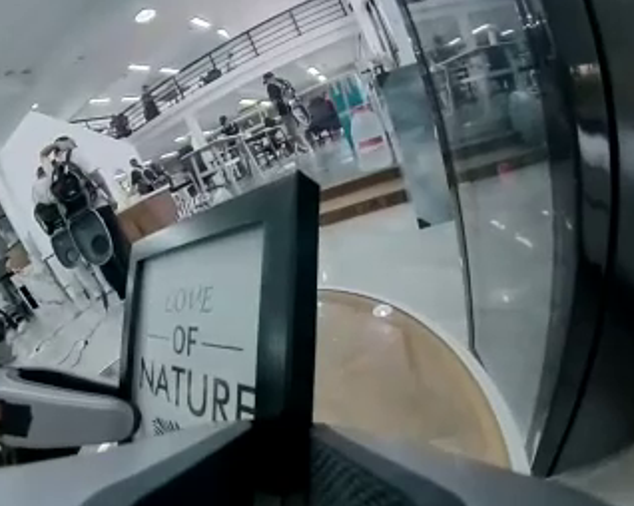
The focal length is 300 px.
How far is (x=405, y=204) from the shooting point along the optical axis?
6.460 ft

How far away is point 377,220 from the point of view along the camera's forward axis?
75.34 inches

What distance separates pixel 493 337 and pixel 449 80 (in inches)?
17.38

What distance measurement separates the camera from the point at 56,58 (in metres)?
2.43

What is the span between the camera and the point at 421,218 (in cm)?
155.0

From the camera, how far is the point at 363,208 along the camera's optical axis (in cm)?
210.4

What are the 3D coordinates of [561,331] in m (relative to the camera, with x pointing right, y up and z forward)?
(0.258, -0.077, 0.268)

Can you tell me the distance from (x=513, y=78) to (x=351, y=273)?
1.23m

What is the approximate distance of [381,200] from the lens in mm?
2060

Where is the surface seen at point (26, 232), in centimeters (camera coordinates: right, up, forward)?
(-442.3, 41.3, 342.5)

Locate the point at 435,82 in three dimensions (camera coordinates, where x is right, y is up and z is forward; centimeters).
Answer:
(19.5, 27.5, 44.8)

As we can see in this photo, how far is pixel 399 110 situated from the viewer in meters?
1.35

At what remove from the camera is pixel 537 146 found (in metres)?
0.25

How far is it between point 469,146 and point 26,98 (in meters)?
4.84

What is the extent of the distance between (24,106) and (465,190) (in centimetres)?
497.1

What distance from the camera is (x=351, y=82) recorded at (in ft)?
11.72
